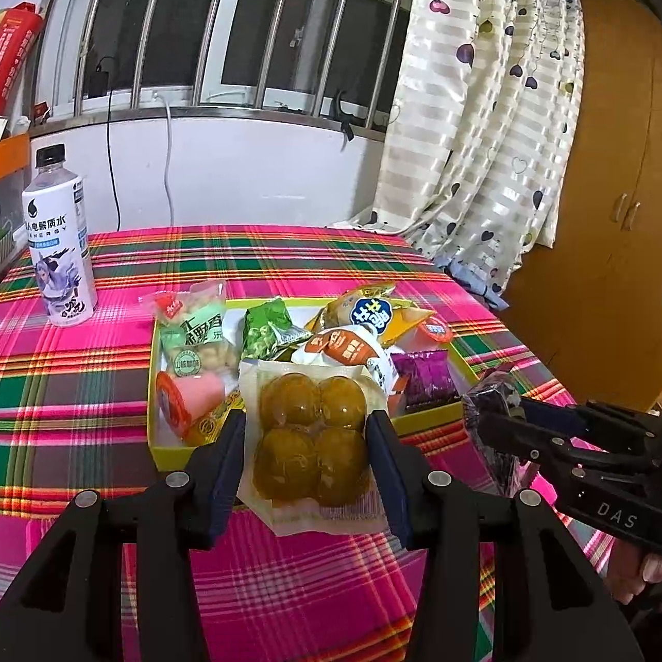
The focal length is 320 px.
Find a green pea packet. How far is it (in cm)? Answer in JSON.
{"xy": [270, 327], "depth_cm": 25.1}
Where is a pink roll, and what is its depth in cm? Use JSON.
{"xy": [193, 399], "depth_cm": 20.0}
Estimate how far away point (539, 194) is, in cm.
72.6
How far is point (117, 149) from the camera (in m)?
0.512
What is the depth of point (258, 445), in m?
0.112
